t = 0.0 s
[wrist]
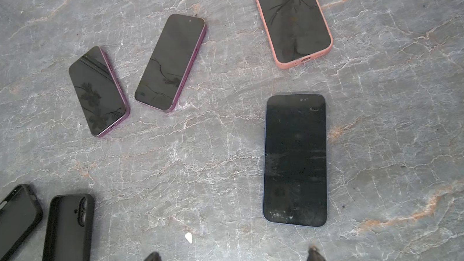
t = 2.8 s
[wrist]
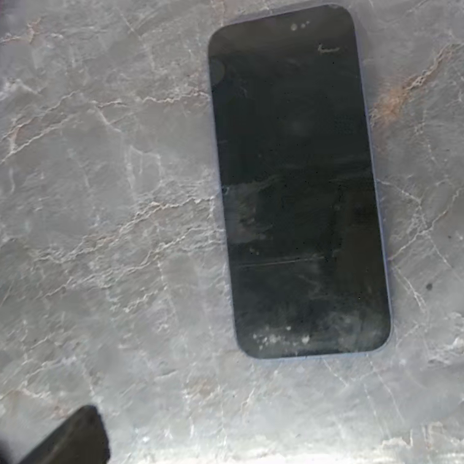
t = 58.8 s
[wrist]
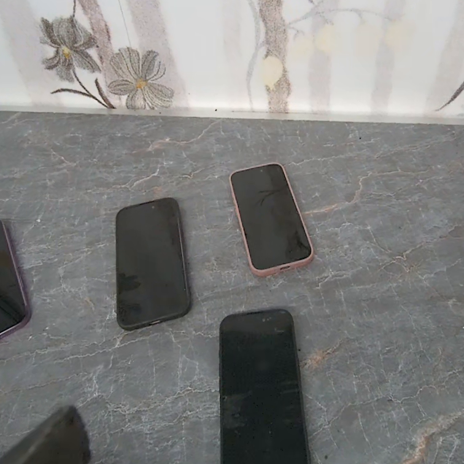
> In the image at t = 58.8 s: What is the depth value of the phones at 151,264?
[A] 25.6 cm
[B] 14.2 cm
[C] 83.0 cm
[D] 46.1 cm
[D]
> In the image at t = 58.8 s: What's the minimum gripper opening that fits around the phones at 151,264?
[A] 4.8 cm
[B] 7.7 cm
[B]
